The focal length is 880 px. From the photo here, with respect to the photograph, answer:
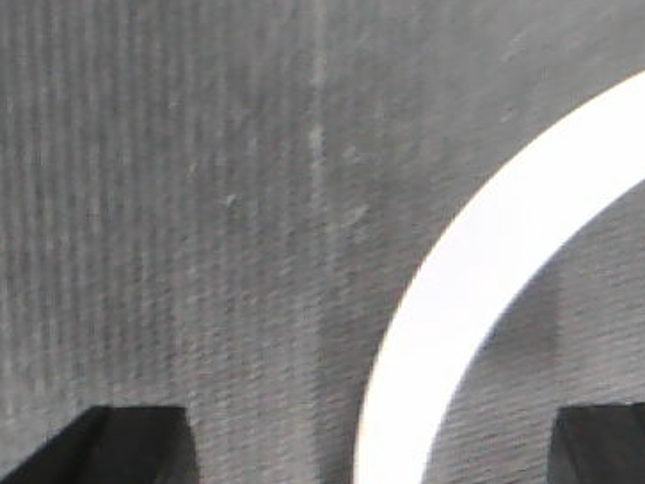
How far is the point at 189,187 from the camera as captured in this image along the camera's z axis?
125mm

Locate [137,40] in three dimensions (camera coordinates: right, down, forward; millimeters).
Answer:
(-25, -28, 122)

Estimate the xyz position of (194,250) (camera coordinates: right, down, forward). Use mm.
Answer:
(-18, 1, 126)

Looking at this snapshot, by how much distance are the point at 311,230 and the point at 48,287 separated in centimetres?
3.7

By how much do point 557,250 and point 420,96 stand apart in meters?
0.03

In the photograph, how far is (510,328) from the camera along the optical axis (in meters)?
0.14

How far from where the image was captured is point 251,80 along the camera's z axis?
122 mm

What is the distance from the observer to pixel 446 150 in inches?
4.86

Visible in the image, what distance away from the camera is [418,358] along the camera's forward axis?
0.12 meters

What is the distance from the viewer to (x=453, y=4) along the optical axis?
4.80 inches

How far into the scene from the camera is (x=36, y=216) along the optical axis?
12.4 centimetres

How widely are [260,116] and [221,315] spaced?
2.9 centimetres

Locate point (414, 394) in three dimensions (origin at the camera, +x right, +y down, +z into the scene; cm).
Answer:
(1.3, 2.1, 12.3)

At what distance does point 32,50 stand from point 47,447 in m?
0.05

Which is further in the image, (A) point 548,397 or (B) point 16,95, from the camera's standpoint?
(A) point 548,397

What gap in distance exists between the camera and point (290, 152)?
12.4cm

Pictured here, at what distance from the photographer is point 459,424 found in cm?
13.9

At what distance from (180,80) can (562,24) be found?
0.177 feet

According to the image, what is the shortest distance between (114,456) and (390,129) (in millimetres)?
59
